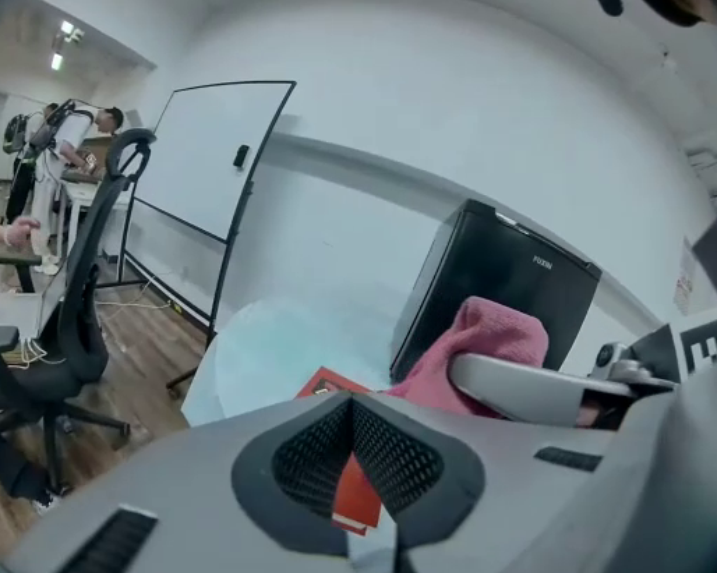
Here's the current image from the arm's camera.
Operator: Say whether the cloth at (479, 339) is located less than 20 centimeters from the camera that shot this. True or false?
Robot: true
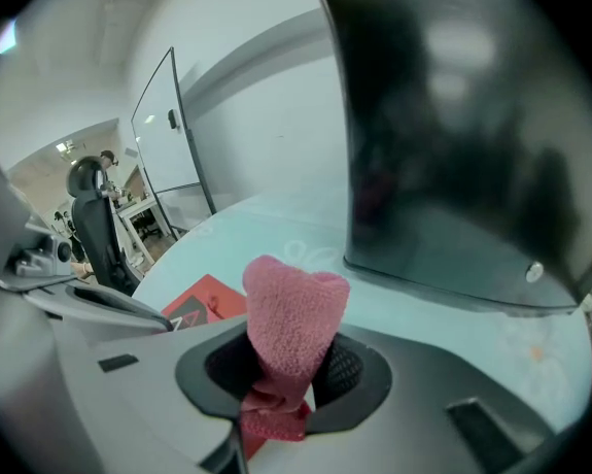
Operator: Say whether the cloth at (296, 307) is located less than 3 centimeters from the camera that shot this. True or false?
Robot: false
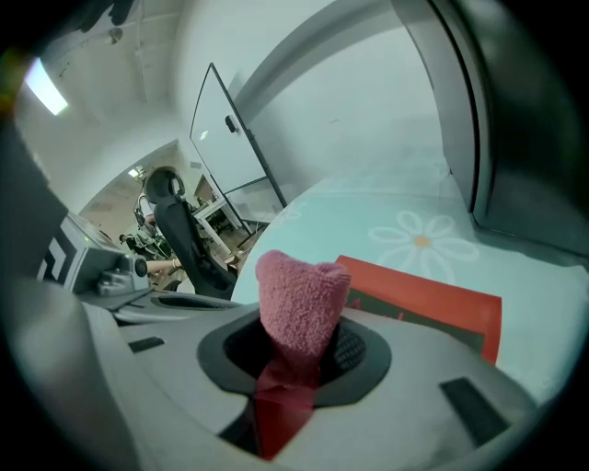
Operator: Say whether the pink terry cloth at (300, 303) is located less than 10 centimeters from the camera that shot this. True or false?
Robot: true
